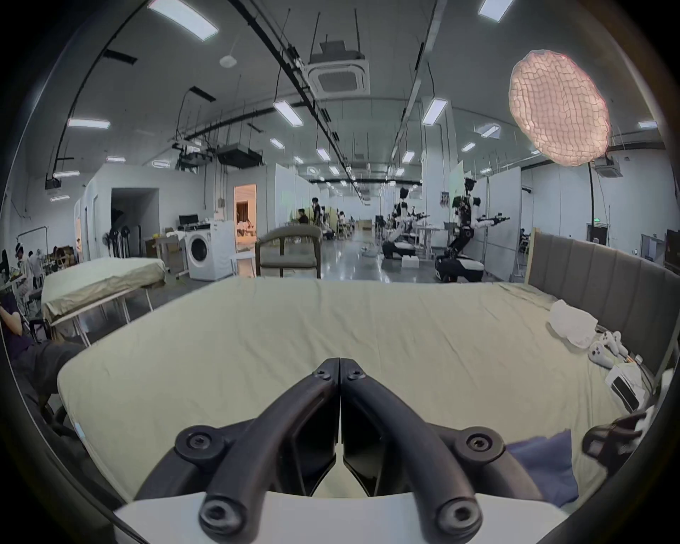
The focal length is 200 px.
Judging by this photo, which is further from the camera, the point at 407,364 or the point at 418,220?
the point at 418,220

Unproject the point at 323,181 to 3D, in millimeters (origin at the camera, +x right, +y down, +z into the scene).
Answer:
(-645, -3598, 7370)

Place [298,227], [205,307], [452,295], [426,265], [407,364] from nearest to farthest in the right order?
[407,364] → [205,307] → [452,295] → [298,227] → [426,265]

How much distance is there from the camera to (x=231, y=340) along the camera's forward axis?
0.499 metres

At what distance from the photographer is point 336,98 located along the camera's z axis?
195.49 inches

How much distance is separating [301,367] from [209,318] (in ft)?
1.382

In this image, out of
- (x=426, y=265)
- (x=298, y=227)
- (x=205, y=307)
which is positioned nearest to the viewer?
(x=205, y=307)

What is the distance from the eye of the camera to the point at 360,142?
7.166 metres

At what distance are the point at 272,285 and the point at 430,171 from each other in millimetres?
6159

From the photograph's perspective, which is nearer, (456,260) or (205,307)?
(205,307)

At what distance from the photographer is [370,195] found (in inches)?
291.62

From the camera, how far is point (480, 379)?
341 millimetres

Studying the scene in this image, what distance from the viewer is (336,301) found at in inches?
31.45

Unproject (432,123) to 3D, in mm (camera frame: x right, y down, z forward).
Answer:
(2239, -3611, 3659)

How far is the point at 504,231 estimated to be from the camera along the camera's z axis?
2378 millimetres

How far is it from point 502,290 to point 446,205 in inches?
213.86

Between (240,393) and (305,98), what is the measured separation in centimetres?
498.6

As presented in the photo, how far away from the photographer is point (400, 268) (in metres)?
3.475

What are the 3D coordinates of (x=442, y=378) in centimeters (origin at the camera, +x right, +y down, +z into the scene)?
(22.8, 23.5, 36.8)

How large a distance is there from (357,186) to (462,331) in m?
7.486

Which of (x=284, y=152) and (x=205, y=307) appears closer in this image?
(x=205, y=307)

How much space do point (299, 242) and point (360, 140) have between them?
16.239ft

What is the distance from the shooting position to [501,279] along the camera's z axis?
98.40 inches
